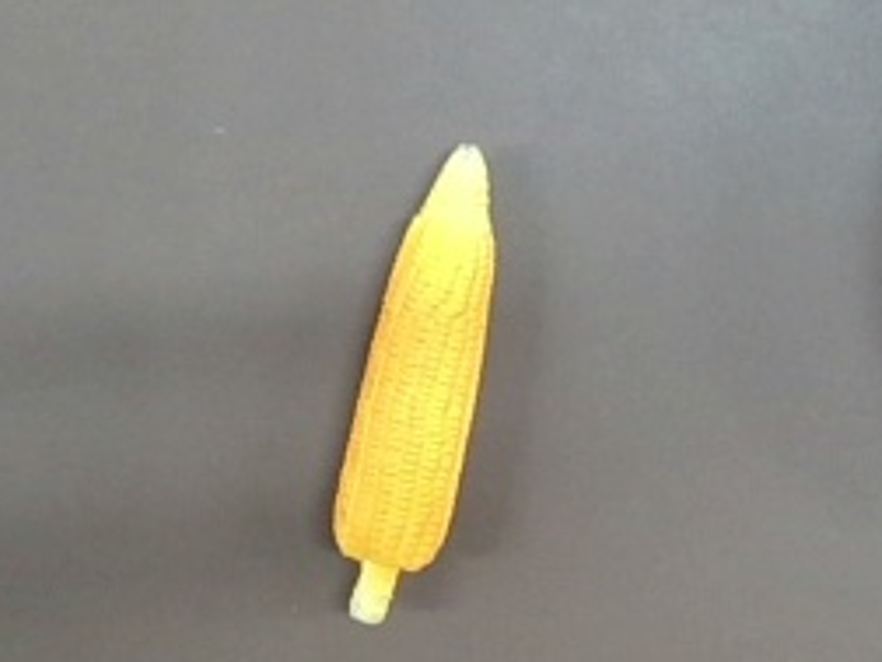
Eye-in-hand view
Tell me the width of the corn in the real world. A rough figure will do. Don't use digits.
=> five centimetres
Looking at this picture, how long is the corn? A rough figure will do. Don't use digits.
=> twenty-one centimetres
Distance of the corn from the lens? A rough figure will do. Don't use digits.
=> fifty-six centimetres
